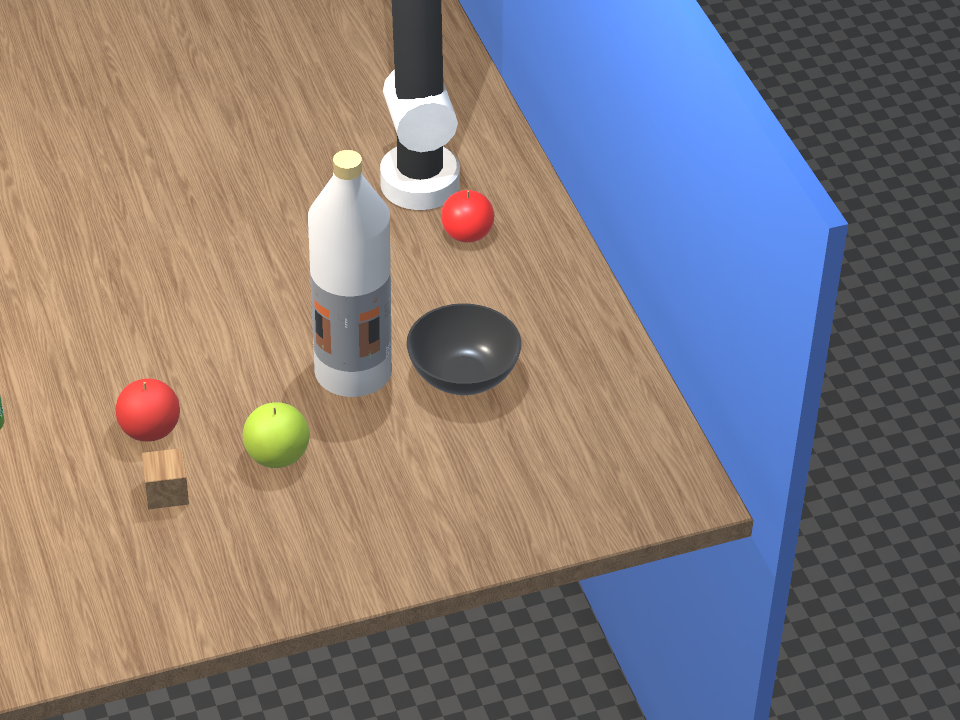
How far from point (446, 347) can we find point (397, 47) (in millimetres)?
356

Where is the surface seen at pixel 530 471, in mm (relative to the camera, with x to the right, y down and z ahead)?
(55, 122, 2697)

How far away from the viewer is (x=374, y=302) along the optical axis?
268.4 cm

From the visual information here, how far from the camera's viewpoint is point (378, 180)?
3.041 m

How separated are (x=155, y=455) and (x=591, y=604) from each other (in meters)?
0.996

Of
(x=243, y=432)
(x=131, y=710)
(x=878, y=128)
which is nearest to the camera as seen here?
(x=243, y=432)

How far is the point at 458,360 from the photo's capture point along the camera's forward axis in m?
2.812

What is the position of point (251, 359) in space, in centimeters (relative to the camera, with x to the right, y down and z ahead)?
(-26.1, -0.1, 281.4)

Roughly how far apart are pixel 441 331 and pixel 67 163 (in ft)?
1.853

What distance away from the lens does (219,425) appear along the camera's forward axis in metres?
2.739

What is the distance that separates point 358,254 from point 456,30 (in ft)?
2.364

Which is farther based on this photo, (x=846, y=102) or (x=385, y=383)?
(x=846, y=102)

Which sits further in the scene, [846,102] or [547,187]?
[846,102]

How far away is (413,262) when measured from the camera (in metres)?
2.935

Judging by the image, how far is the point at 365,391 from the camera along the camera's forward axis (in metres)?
2.772

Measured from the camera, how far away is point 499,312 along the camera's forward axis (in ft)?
9.198

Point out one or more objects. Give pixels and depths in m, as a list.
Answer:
- cube (165, 478): 2.621 m
- bowl (464, 348): 2.823 m

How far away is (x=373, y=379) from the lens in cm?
276.5
